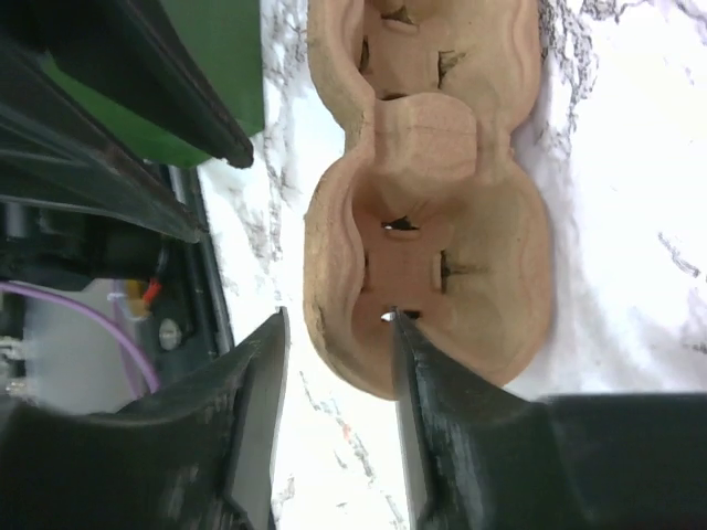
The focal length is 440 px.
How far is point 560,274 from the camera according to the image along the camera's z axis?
0.664 ft

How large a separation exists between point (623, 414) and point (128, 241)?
426mm

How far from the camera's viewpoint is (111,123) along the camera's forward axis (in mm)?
309

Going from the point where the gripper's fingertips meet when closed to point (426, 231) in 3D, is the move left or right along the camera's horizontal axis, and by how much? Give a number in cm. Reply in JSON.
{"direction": "right", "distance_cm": 4.0}

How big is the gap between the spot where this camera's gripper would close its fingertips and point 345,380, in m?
0.02

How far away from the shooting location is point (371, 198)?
0.580ft

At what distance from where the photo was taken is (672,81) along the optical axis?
0.18 m

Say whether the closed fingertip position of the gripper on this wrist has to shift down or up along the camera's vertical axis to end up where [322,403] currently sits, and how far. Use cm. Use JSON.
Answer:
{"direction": "down", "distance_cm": 7.3}

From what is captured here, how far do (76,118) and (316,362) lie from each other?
0.727 ft

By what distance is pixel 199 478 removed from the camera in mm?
62

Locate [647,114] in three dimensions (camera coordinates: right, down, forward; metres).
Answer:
(0.125, -0.066, 0.183)

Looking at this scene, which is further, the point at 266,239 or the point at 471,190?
the point at 266,239

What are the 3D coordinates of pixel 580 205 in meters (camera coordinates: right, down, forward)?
(0.103, -0.028, 0.198)

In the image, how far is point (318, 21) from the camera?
6.57 inches

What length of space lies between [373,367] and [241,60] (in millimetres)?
285

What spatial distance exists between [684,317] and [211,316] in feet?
1.11

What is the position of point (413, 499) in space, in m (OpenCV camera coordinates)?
(0.012, 0.047, 0.088)

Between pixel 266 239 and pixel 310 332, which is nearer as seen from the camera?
pixel 310 332

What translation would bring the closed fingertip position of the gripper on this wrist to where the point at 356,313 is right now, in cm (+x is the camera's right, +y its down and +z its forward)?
(0.6, -0.2, 2.1)

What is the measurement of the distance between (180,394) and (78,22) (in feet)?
0.38

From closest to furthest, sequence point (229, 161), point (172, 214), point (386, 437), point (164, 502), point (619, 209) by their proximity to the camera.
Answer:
point (164, 502) < point (172, 214) < point (229, 161) < point (619, 209) < point (386, 437)

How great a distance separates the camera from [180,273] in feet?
1.34

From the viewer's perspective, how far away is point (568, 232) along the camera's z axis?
20.1cm

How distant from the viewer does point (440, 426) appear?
6.3cm

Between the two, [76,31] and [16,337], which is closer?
[76,31]

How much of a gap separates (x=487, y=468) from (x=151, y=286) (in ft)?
1.44

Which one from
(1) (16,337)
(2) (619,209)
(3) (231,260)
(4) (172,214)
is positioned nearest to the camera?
(4) (172,214)
